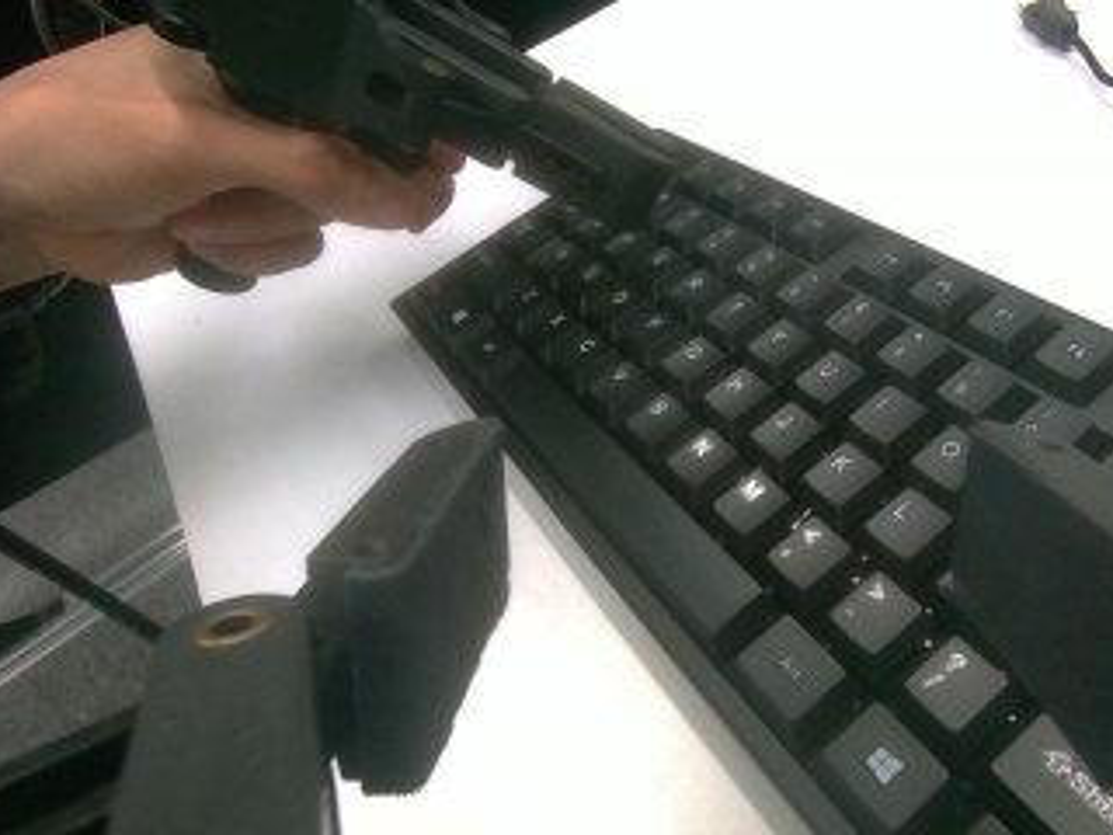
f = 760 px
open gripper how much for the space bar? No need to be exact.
17 mm
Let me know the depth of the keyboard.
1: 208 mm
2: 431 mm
1
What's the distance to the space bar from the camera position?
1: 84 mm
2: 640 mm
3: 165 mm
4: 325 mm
3
